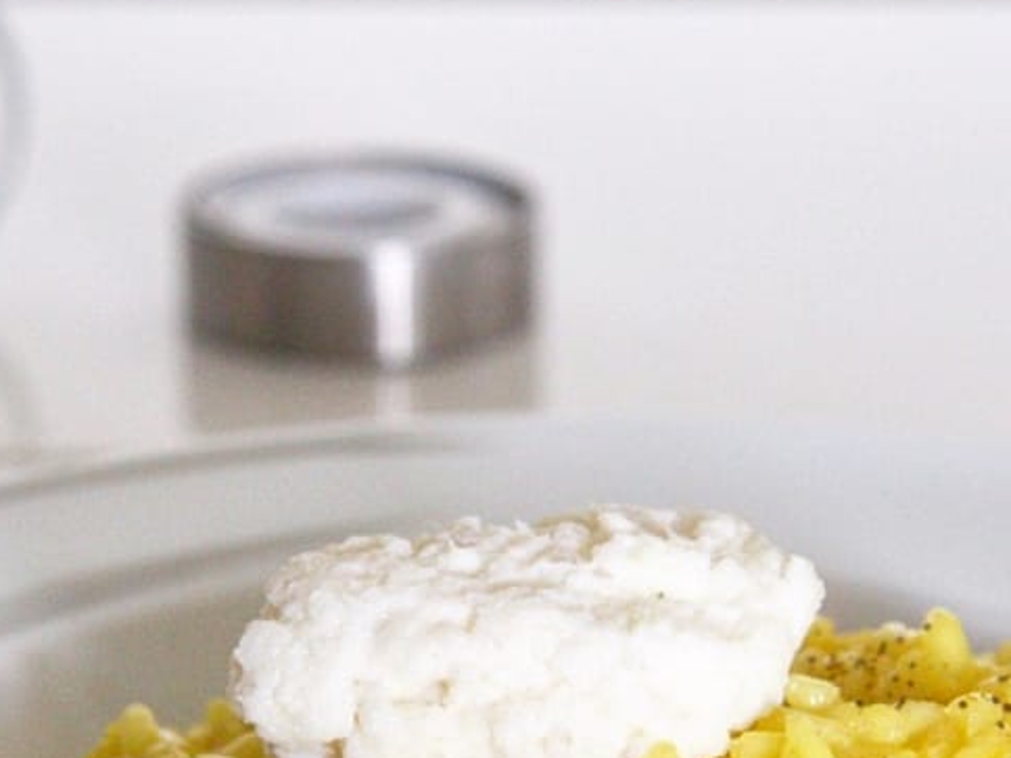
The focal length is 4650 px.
Give an estimate of the overall length of the jar lid @ [358, 259]. Round it.
=> 2 inches.
checking depth order, the jar lid @ [358, 259] or the creamy topping @ [519, 654] nearer the camera?
=> The creamy topping.
Tell me how far it is between the jar lid @ [358, 259] and the creamy topping @ [519, 654]. Round it.
=> 10 inches.
